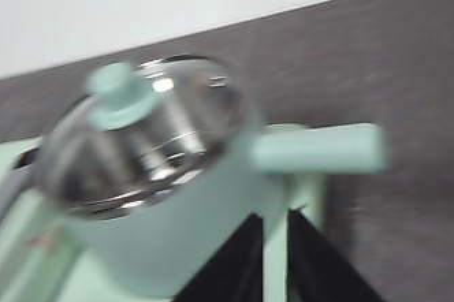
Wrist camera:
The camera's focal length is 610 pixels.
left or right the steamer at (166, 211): left
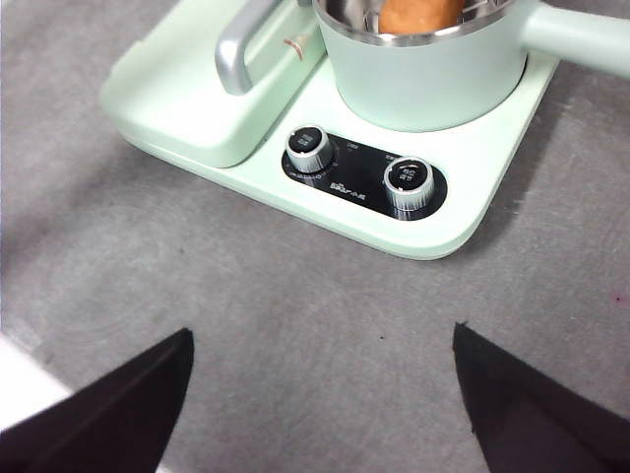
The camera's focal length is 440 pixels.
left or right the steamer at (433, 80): right
